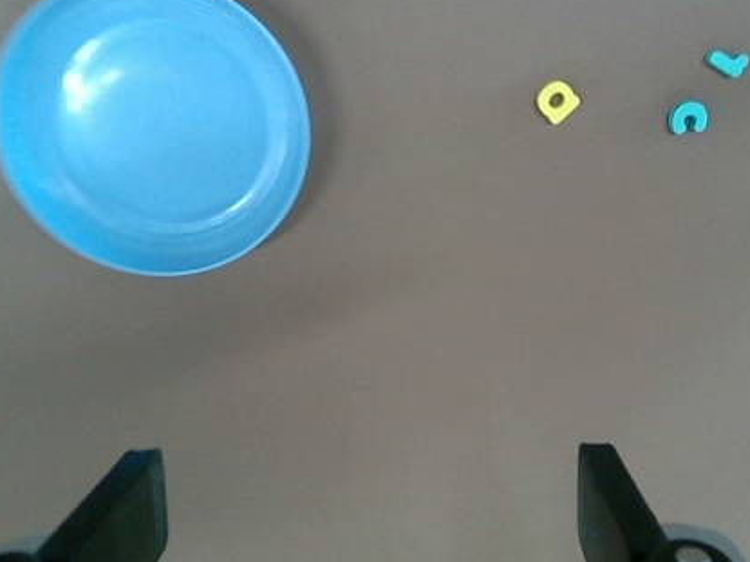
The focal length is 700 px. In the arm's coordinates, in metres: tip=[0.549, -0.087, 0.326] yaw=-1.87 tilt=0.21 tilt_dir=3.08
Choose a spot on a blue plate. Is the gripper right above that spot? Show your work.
Blue plate: pixel (150, 116)
Where the gripper would land: (379, 149)
Error right in the picture: about -0.149 m
Error up in the picture: about 0.028 m
Picture right, in the arm's axes = (cos(yaw), sin(yaw)) = (cos(-1.87), sin(-1.87)) = (-0.295, -0.956)
Picture up, in the arm's axes = (-sin(yaw), cos(yaw)) = (0.956, -0.295)
Move = error right * picture right + error up * picture up = -0.149 * (-0.295, -0.956) + 0.028 * (0.956, -0.295) = (0.071, 0.134) m
New position = tip + move = (0.549, -0.087) + (0.071, 0.134) = (0.620, 0.047) m
Length of the move = sqrt(0.071^2 + 0.134^2) = 0.152 m
Lined up (within 0.02 m)? 0.152 >= 0.02, so no
